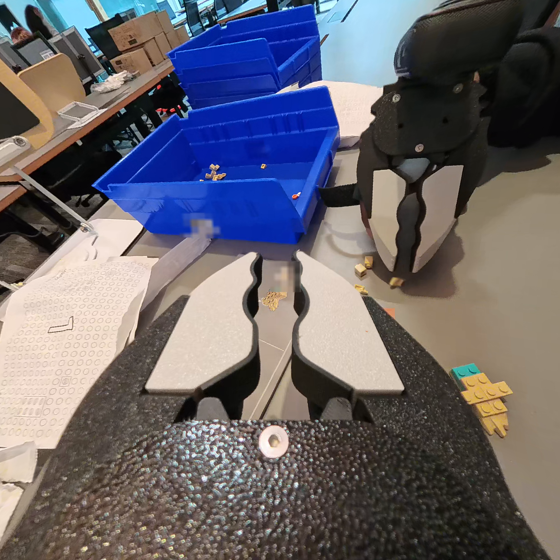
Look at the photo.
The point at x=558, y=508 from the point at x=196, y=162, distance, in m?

0.596 metres

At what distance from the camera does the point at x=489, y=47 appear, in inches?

4.3 inches

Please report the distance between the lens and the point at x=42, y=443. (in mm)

225 millimetres

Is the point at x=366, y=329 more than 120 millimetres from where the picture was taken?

nope

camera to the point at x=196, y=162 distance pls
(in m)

0.483 metres

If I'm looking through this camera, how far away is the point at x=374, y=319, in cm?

8.4 centimetres

